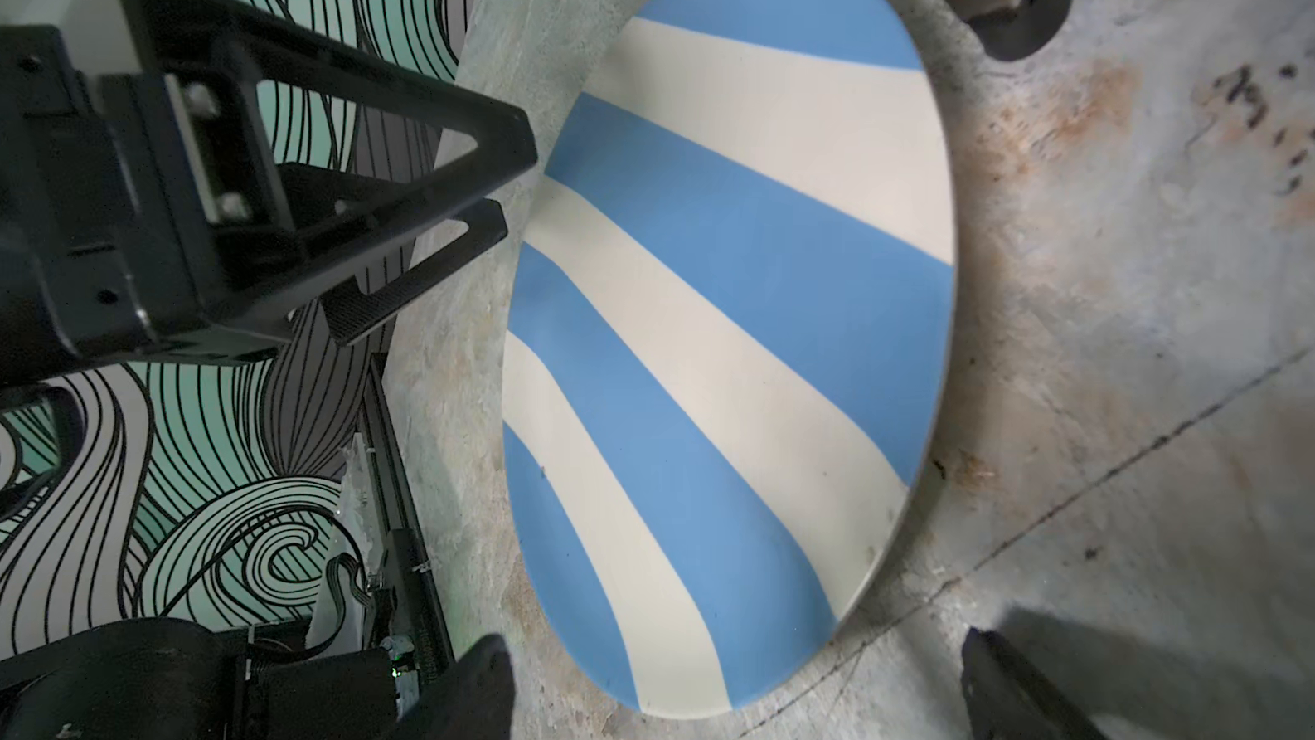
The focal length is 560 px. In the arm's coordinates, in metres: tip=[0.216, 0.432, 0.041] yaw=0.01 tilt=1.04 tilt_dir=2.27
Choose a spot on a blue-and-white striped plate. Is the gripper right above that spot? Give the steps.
Blue-and-white striped plate: pixel (725, 354)
Spot straight below the gripper: (829, 638)
Gap right in the picture ≈ -0.027 m
Gap up in the picture ≈ 0.059 m
Picture right, in the arm's axes = (cos(yaw), sin(yaw)) = (cos(0.01), sin(0.01)) = (1.000, 0.010)
Picture up, in the arm's axes = (-sin(yaw), cos(yaw)) = (-0.010, 1.000)
Move = gap right · picture right + gap up · picture up = -0.027 · (1.000, 0.010) + 0.059 · (-0.010, 1.000) = (-0.028, 0.059) m
Target = tip + move = (0.216, 0.432) + (-0.028, 0.059) = (0.188, 0.491) m
Length of the move = √((-0.028)² + 0.059²) = 0.065 m
Lined up (within 0.02 m)? 0.065 ≥ 0.02, so no
